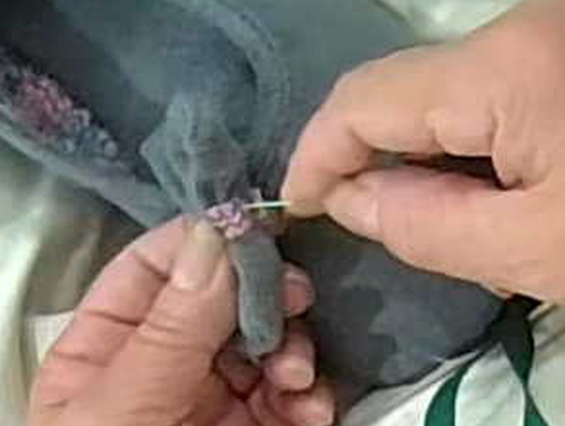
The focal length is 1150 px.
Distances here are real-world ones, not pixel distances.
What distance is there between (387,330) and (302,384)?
3.3cm

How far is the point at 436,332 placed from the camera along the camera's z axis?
0.32 m

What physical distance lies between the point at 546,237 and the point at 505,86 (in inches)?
1.37

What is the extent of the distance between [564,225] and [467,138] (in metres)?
0.03

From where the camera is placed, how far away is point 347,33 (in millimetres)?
338

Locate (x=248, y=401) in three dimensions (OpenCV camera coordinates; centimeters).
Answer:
(-1.0, 5.5, 33.5)

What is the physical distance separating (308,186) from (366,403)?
0.07 metres

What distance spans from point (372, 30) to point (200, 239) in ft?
0.29

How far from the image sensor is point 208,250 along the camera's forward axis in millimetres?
299

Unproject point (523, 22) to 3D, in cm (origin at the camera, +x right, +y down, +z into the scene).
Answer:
(5.2, -4.1, 25.1)

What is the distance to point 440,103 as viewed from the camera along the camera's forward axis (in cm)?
26.1

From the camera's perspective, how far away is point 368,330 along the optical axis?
1.069ft

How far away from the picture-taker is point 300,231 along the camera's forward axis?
32.3 cm

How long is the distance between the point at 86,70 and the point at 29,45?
2.1 cm

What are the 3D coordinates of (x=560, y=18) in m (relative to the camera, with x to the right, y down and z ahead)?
(0.060, -0.042, 0.251)

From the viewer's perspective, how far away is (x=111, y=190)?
0.34m

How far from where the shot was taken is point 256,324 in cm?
29.3

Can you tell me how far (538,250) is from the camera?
0.26 m
